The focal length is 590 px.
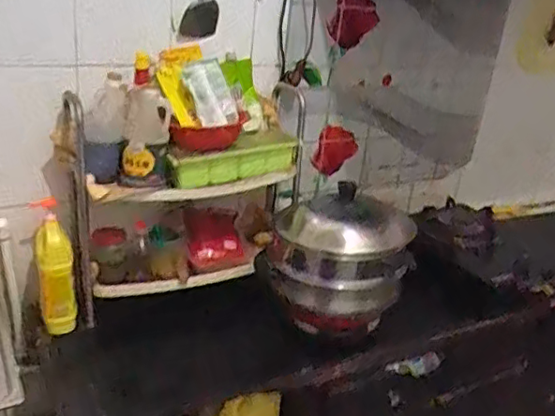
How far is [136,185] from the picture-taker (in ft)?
3.384

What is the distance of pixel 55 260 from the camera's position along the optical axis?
101.9 cm

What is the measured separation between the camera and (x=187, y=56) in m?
1.117

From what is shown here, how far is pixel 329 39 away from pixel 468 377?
0.832 meters

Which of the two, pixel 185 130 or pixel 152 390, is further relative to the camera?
pixel 152 390

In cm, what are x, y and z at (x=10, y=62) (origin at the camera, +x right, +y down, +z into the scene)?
(-45.5, -24.9, 99.8)

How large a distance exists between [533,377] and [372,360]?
2.828 ft

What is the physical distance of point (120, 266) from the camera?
3.675 ft

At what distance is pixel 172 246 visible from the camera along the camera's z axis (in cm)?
114.2

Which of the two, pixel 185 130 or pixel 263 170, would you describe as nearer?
pixel 185 130

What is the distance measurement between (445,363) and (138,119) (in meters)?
0.800

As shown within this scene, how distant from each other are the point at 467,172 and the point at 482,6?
47.5 cm

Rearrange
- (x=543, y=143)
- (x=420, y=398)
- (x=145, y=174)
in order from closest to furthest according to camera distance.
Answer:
(x=145, y=174)
(x=420, y=398)
(x=543, y=143)

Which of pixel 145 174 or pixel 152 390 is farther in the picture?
pixel 152 390

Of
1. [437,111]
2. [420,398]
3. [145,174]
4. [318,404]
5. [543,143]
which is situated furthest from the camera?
[543,143]

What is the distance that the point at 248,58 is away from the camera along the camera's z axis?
1.270 m

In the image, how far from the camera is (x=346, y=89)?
1.427 meters

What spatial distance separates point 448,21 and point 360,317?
882 mm

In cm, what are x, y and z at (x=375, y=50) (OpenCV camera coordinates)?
(24.2, -39.1, 144.8)

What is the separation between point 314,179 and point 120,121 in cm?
55.0

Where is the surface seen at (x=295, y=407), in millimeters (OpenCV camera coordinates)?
(35, 380, 1117)

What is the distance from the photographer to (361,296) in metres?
1.073

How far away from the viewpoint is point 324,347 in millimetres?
1129
